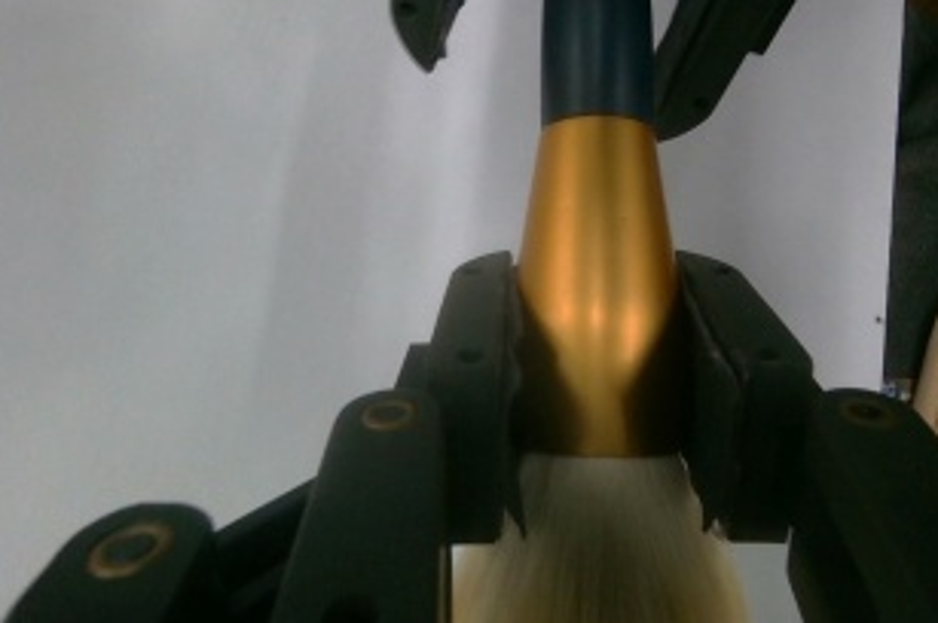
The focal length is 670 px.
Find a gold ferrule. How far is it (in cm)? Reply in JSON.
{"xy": [597, 267], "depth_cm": 7.5}
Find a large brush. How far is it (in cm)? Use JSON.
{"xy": [606, 404], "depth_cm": 7.4}
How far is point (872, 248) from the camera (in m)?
0.196
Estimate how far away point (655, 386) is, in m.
0.076
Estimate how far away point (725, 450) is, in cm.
7.0
